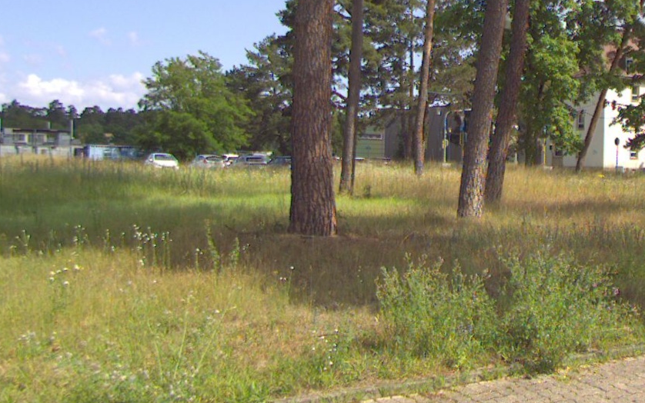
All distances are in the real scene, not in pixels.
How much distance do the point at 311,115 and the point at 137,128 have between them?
63668 mm

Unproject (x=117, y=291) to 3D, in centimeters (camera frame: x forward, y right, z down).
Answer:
(724, -184, 78)

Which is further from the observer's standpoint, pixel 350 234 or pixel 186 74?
pixel 186 74

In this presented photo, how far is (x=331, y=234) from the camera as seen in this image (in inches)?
441

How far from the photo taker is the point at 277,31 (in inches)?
1930

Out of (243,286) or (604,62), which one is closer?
(243,286)

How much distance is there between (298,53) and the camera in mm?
10879

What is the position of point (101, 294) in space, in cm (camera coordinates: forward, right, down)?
(700, -192, 77)

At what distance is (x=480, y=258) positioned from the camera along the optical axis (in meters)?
8.79

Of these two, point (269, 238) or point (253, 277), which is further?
point (269, 238)

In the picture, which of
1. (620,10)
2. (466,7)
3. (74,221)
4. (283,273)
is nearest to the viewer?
(283,273)

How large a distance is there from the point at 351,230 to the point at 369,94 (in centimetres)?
6538

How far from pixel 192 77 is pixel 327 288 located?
6214cm

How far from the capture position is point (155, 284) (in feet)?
24.2

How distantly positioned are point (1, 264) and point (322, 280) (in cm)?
353

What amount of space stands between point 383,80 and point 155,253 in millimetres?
70863

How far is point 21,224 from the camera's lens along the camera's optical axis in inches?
529

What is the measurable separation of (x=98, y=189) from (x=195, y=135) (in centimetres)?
4933

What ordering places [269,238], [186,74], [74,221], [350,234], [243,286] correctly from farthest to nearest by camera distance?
[186,74] → [74,221] → [350,234] → [269,238] → [243,286]

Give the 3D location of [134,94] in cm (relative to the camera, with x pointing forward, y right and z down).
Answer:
(7251, -1723, -962)

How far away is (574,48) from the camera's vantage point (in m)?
47.1

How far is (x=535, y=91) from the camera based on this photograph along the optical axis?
47436 mm

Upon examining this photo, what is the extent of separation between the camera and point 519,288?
5.45 meters
